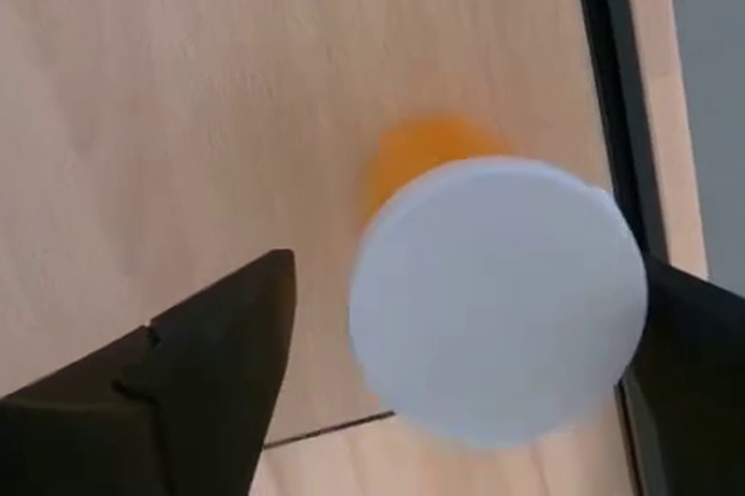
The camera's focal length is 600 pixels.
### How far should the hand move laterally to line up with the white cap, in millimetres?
4 to the right

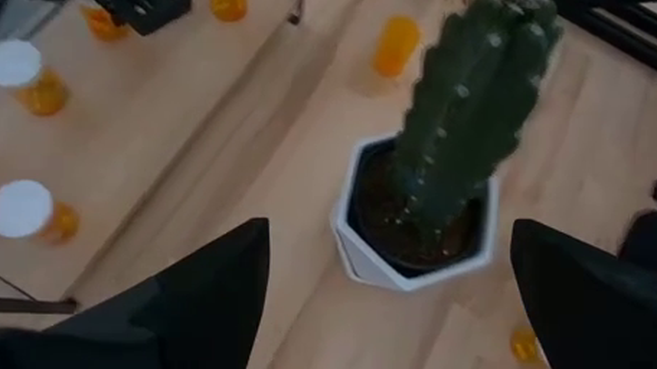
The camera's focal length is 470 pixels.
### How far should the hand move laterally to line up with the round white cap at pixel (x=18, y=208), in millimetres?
270 to the left

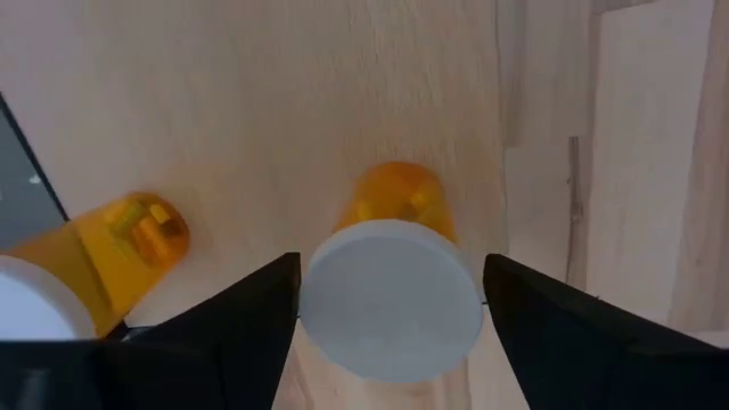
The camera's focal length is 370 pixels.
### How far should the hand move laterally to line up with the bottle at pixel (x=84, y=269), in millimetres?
102 to the left

